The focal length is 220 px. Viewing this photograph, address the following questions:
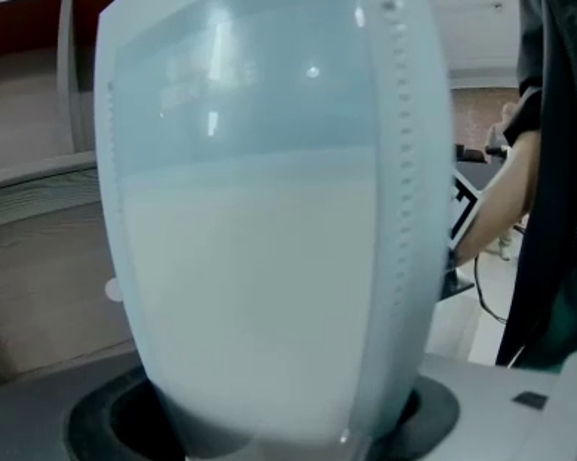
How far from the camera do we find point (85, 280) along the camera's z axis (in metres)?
0.29

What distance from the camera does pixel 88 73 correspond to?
22.6 cm

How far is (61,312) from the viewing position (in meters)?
0.26

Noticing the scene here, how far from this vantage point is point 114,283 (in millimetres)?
325

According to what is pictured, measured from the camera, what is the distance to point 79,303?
11.12 inches

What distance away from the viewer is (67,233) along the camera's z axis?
257 millimetres

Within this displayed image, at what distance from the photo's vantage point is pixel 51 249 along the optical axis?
241mm

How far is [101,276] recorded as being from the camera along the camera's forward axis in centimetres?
30.7
